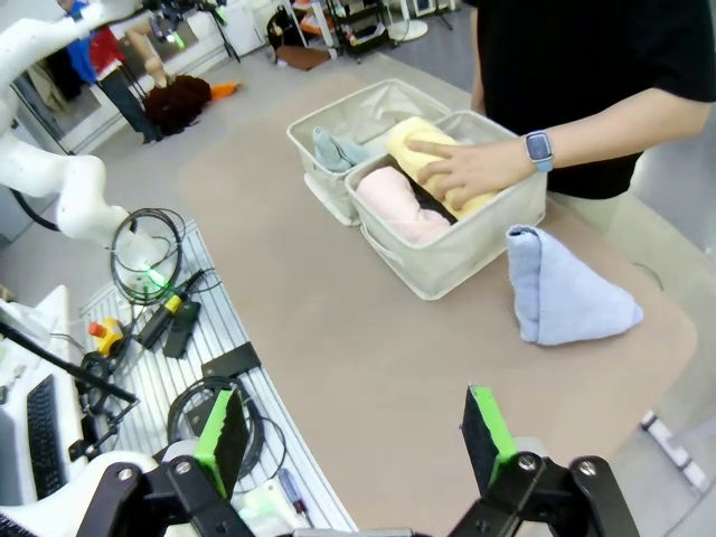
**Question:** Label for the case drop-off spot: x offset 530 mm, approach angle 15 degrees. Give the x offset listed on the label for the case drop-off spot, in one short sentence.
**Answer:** The x offset for the case drop-off spot is 530 mm.

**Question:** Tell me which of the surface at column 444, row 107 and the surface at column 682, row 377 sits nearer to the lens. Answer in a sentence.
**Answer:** Weighing the surface at column 444, row 107 against the surface at column 682, row 377 for camera distance, the nearer is the surface at column 444, row 107.

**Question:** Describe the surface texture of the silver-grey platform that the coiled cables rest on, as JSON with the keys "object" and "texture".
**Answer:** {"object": "silver-grey platform", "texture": "parallel grooves or ridges"}

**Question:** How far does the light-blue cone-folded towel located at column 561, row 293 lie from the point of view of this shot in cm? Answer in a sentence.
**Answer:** The estimated depth of the light-blue cone-folded towel located at column 561, row 293 from the camera is 48.3 cm.

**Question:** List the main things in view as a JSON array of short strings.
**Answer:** ["white robot arm", "open fabric storage case", "yellow rolled cloth", "pink rolled cloth", "folded light-blue cloth", "person in a black shirt", "wristwatch", "brown table", "coiled black cables", "keyboard", "black and green gripper fingers"]

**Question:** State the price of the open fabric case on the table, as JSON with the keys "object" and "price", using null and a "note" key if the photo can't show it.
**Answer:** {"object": "open fabric case", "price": null, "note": "The price can't be told from the photo."}

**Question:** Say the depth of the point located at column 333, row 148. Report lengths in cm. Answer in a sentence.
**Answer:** The point located at column 333, row 148 has a depth from the camera of 66.6 cm.

